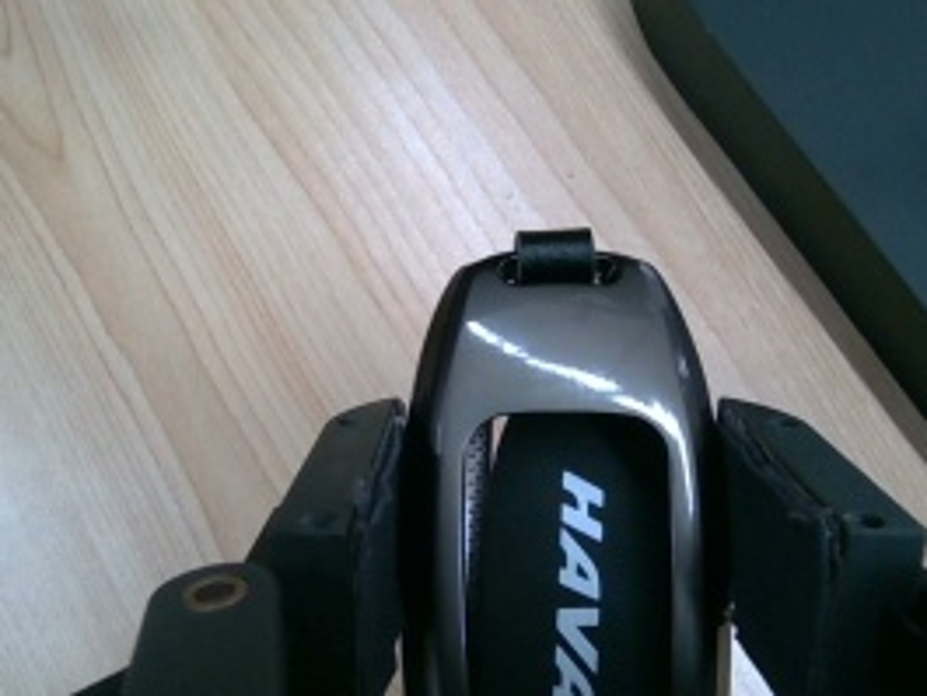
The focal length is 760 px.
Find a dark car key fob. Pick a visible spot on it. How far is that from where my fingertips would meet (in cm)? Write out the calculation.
Where the fingertips would meet: at (555, 460), depth ≈ 11.2 cm
Dark car key fob: at (564, 673), depth ≈ 8.4 cm
Ahead = object depth - fingertip depth = 8.4 - 11.2 = -2.8 cm
Right of the fingertips ≈ -0.1 cm
Down from the fingertips ≈ 2.2 cm
Straight-line distance = √(ahead² + right² + down²) = √((-2.8)² + (-0.1)² + 2.2²) = 3.6 cm
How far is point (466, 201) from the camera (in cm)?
21.7
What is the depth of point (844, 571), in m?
0.069
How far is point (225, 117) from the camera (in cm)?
22.2
